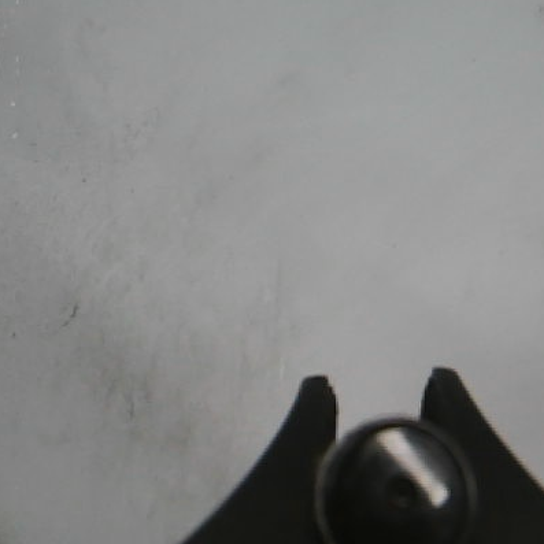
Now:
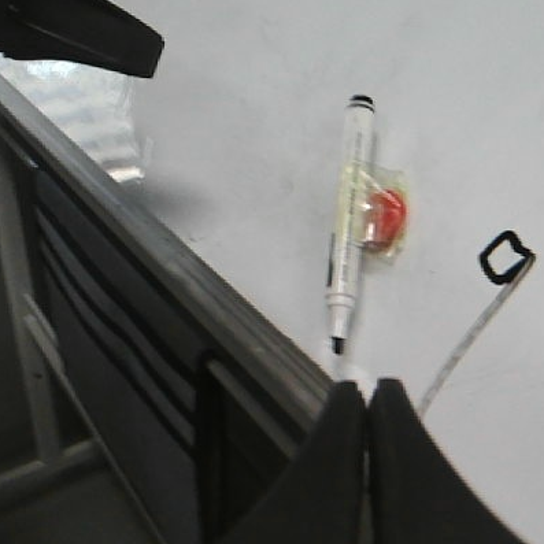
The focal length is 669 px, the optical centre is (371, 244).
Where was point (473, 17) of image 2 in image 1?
[381, 88]
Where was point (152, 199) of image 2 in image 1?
out of view
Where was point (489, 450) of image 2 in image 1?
out of view
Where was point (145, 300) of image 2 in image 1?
out of view
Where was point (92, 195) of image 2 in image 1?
out of view
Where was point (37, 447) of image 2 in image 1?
out of view
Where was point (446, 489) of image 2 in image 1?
on the gripper
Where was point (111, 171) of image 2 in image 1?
out of view
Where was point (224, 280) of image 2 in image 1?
out of view
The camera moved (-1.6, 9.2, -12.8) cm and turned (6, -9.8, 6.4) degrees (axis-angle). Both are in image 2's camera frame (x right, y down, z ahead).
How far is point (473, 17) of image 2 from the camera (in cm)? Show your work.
In image 1: (381, 88)
Lens distortion: small
Corrected for the turn = (381, 88) rotated by (-6, 9.8, -6.4) degrees = (482, 152)
Parallax in y = 152 - 17 = 135 px
Pixels from centre = 152 - 244 = -92 px
Depth = (focal length * move down - pixels from centre * move ahead) / parallax = (669 * 9.2 - (-92) * (-12.8)) / 135 = (6154.8 - 1177.6) / 135 = 4977.2 / 135 = 36.9 cm
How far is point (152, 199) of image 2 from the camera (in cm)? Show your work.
In image 1: out of view, so can't triangulate
Estimated depth ~ 44.7 cm
